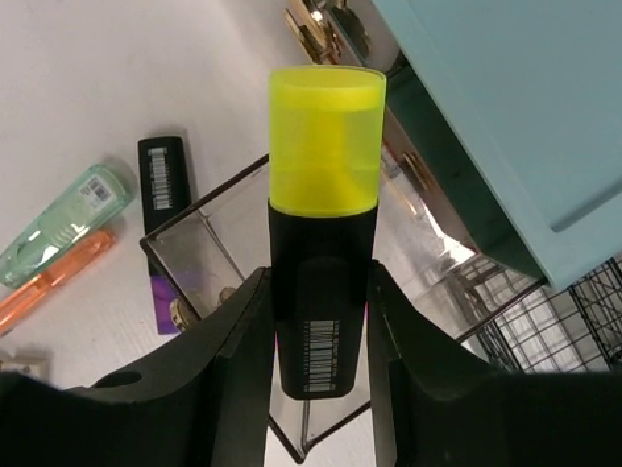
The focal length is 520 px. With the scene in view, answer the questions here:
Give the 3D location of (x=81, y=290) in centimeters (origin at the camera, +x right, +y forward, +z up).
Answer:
(-12.7, 29.6, -3.1)

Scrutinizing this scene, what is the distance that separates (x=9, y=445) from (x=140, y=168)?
0.260 m

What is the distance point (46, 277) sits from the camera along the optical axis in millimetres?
278

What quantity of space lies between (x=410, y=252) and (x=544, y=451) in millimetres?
261

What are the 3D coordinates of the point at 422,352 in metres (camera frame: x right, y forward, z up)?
(0.018, 0.085, -0.019)

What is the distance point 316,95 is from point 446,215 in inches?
5.30

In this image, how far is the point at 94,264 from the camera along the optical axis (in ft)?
0.966

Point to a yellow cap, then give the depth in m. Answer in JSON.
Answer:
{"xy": [326, 147], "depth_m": 0.116}

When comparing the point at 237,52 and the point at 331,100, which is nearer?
the point at 331,100

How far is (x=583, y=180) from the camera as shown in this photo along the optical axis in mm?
139

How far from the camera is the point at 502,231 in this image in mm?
204

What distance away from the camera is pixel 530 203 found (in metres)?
0.139

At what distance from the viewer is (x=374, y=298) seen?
11.6 cm

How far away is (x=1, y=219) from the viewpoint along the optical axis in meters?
0.294

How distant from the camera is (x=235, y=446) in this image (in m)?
0.083

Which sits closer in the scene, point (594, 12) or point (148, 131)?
point (594, 12)

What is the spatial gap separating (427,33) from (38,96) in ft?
0.770

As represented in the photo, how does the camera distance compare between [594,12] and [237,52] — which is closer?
[594,12]
